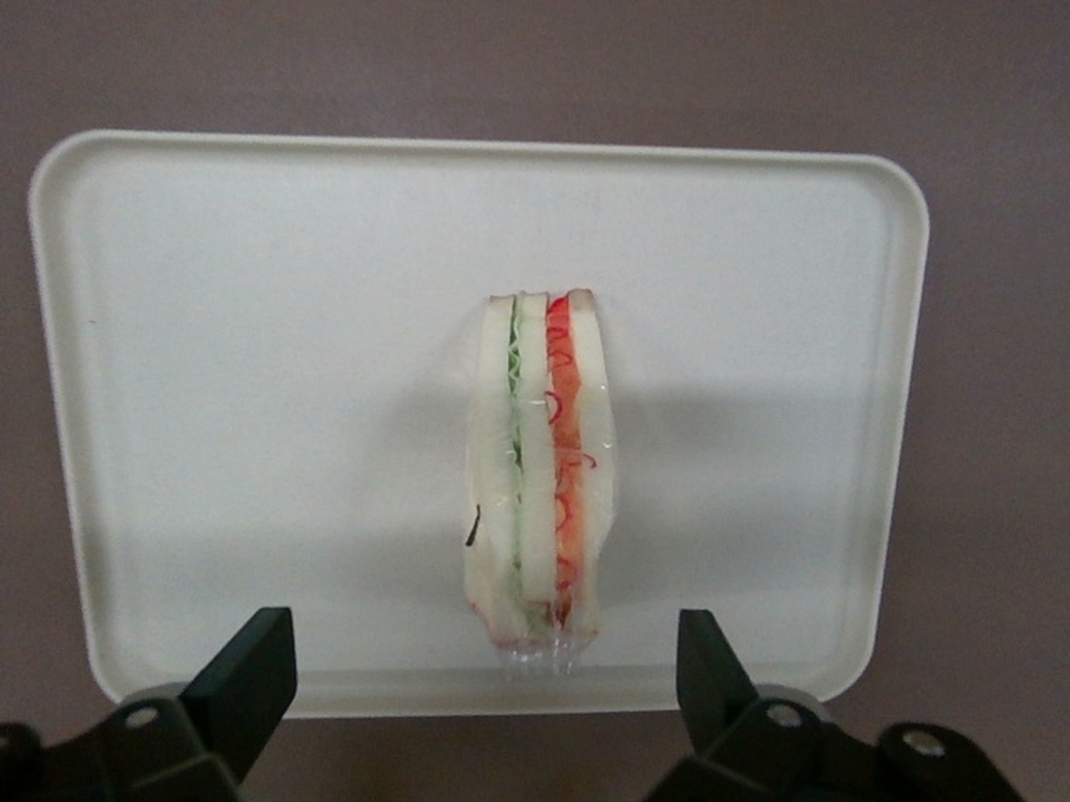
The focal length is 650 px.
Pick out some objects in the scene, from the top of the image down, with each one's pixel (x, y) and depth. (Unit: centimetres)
1. white tray: [261, 348], 28.3 cm
2. wrapped sandwich: [542, 451], 23.8 cm

